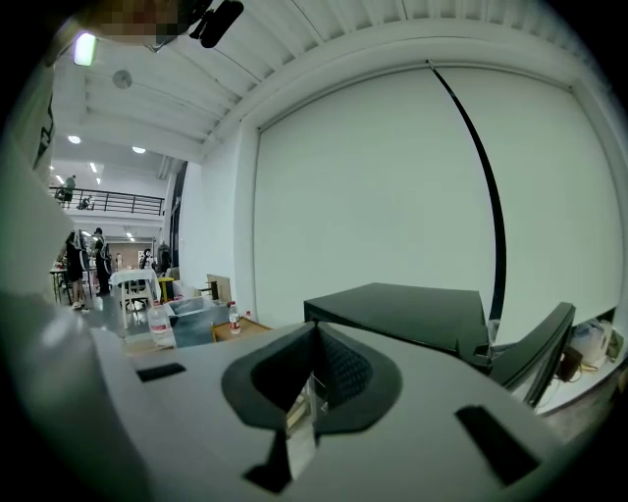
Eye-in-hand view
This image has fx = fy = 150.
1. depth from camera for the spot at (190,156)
It's about 1696 mm away.
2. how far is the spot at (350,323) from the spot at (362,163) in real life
My estimate is 936 mm.
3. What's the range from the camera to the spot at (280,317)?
It's roughly 1202 mm from the lens.
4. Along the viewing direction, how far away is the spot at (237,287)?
Around 1217 mm.
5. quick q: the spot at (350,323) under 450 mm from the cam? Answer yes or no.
yes
